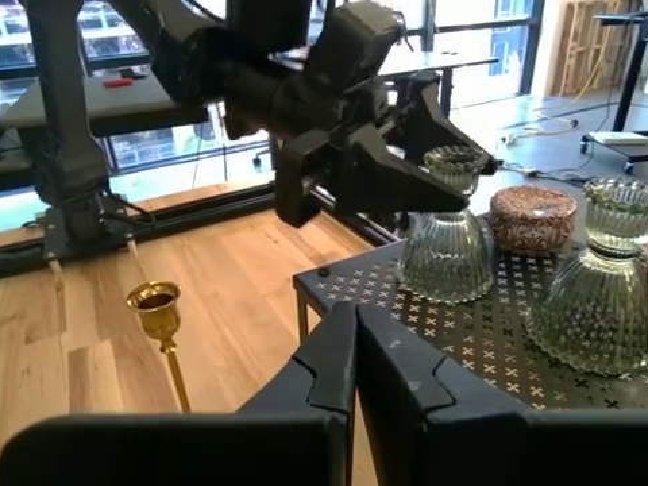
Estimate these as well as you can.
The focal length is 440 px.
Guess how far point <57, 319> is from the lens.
I'd estimate 0.516 m.
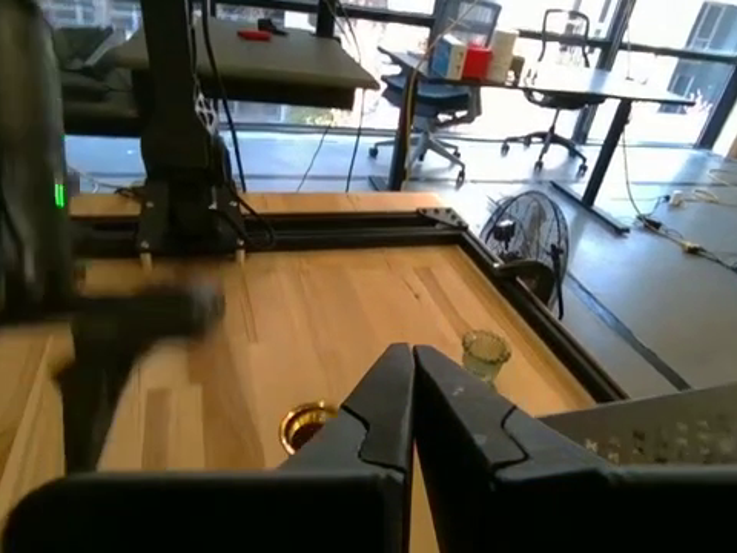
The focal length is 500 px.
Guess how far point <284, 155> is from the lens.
I'd estimate 3.304 m.
